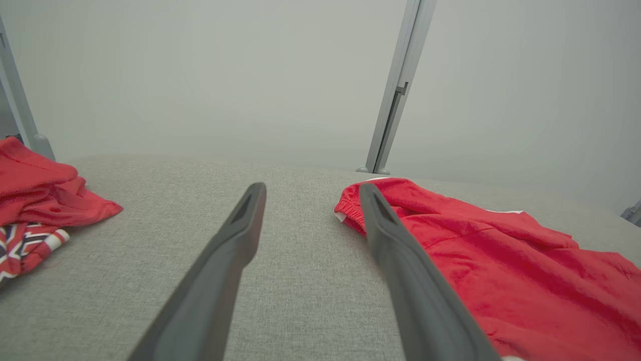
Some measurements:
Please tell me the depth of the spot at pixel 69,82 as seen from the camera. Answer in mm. The camera is 603mm from the spot at pixel 69,82.
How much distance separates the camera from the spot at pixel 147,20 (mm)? Estimated at 552mm.
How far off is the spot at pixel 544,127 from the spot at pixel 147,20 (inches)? My estimate is 44.0in.
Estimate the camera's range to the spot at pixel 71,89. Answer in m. Roughly 0.611m from the viewpoint.
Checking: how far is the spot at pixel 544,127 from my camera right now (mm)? The spot at pixel 544,127 sits about 721mm away.
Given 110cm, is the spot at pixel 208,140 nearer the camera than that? yes
